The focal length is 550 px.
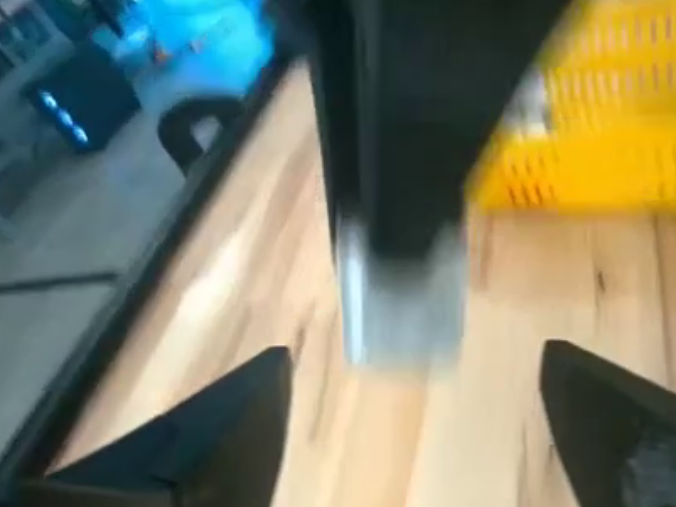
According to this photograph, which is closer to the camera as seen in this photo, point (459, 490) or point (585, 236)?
point (459, 490)

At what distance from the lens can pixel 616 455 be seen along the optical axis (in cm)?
7.6

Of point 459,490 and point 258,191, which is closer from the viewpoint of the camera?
point 459,490

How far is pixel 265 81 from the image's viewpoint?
556 millimetres

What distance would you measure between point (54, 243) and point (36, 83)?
3.452 ft

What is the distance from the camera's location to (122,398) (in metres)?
0.34

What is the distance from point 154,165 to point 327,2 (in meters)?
2.87

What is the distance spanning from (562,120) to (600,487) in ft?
0.94

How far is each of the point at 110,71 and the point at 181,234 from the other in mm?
3434

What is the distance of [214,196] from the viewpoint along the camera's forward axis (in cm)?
46.3

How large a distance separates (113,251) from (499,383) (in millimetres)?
2379

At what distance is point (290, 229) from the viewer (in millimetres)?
379

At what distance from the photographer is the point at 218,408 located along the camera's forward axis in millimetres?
77

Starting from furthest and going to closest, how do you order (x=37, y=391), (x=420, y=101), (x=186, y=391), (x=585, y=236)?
(x=37, y=391)
(x=186, y=391)
(x=585, y=236)
(x=420, y=101)

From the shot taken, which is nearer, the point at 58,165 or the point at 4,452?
the point at 4,452

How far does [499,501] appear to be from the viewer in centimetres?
19.5

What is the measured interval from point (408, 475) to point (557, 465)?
0.06m

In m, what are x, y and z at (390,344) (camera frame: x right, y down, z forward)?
(0.012, 0.020, 0.122)

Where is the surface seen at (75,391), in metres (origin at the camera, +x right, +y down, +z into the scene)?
(-0.164, 0.087, 0.348)

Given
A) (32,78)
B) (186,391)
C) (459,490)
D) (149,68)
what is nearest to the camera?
(459,490)

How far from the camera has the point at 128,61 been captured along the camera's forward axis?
3847mm

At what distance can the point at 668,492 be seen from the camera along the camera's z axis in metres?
0.07

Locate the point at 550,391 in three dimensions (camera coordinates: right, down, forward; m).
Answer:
(0.040, 0.026, 0.099)
